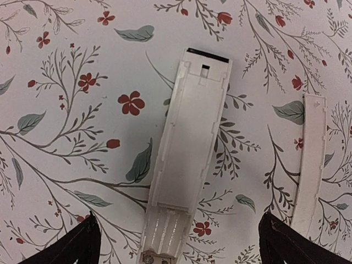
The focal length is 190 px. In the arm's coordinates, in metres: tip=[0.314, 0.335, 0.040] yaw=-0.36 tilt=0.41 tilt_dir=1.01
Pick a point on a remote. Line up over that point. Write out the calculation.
Remote: at (190, 148)
Going straight down, the gripper lands at: (177, 217)
Gap right in the picture ~ 0.008 m
Gap up in the picture ~ 0.042 m
Picture right, in the arm's axes = (cos(yaw), sin(yaw)) = (cos(-0.36), sin(-0.36)) = (0.936, -0.352)
Picture up, in the arm's axes = (-sin(yaw), cos(yaw)) = (0.352, 0.936)
Move = gap right * picture right + gap up * picture up = 0.008 * (0.936, -0.352) + 0.042 * (0.352, 0.936) = (0.022, 0.036) m
Target = tip + move = (0.314, 0.335) + (0.022, 0.036) = (0.336, 0.371) m
Distance to move = sqrt(0.022**2 + 0.036**2) = 0.042 m
Lined up to begin with (within 0.02 m)? 0.042 >= 0.02, so no
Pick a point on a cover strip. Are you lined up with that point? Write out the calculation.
Cover strip: at (311, 159)
Going straight down, the gripper lands at: (177, 217)
Gap right in the picture ~ 0.117 m
Gap up in the picture ~ 0.025 m
Picture right, in the arm's axes = (cos(yaw), sin(yaw)) = (cos(-0.36), sin(-0.36)) = (0.936, -0.352)
Picture up, in the arm's axes = (-sin(yaw), cos(yaw)) = (0.352, 0.936)
Move = gap right * picture right + gap up * picture up = 0.117 * (0.936, -0.352) + 0.025 * (0.352, 0.936) = (0.118, -0.018) m
Target = tip + move = (0.314, 0.335) + (0.118, -0.018) = (0.432, 0.317) m
Distance to move = sqrt(0.118**2 + (-0.018)**2) = 0.119 m
Lined up (within 0.02 m)? 0.119 >= 0.02, so no
